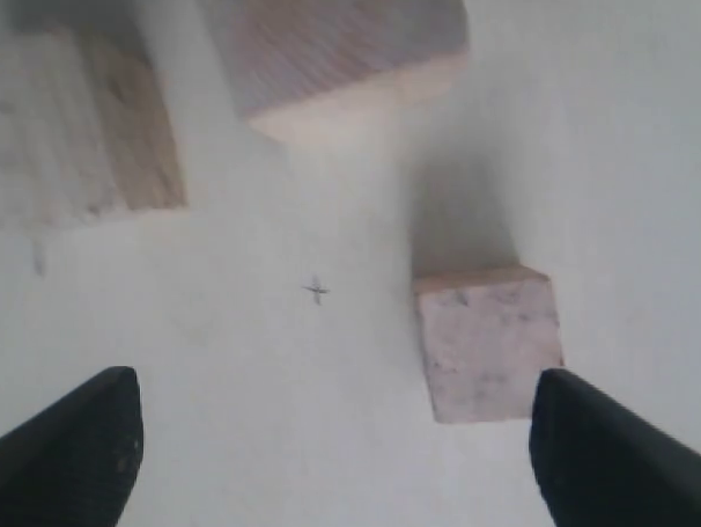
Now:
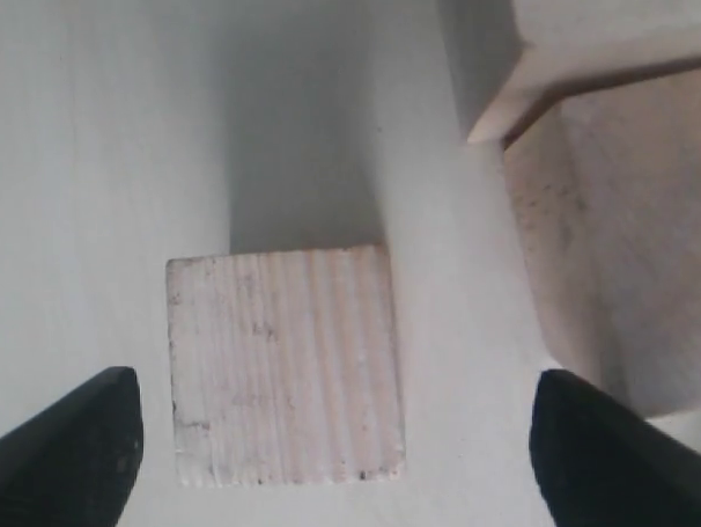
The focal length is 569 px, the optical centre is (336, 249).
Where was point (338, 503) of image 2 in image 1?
[154, 291]
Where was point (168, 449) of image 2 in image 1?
[20, 268]
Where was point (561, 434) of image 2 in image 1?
on the gripper
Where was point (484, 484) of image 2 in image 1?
[261, 263]
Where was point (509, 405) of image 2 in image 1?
[274, 199]
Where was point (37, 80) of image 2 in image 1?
out of view
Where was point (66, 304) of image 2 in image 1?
out of view
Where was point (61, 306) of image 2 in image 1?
out of view
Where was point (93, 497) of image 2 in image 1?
on the gripper
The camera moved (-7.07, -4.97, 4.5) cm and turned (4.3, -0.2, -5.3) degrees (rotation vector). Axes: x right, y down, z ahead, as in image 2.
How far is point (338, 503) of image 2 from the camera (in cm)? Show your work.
Match in image 1: (154, 291)
Lens distortion: small
With the camera's turn undone = (154, 291) rotated by (-4.3, 0.2, 5.3) degrees = (150, 317)
Shift in x = 150 − 338 = -188 px
Pixels from centre = 150 − 336 = -186 px
Depth = (focal length × move right − pixels from centre × move ahead) / shift = (569 × (-7.07) − (-186) × 4.5) / (-188) = (-4022.83 − (-837)) / (-188) = -3185.83 / (-188) = 16.9 cm
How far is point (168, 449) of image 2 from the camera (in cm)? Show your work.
Match in image 1: (20, 268)
Lens distortion: small
With the camera's turn undone = (20, 268) rotated by (-4.3, 0.2, 5.3) degrees = (19, 281)
Shift in y = 281 − 449 = -168 px
Pixels from centre = 281 − 249 = 32 px
Depth = (focal length × move down − pixels from centre × move ahead) / shift = (569 × (-4.97) − 32 × 4.5) / (-168) = (-2827.93 − 144) / (-168) = -2971.93 / (-168) = 17.7 cm
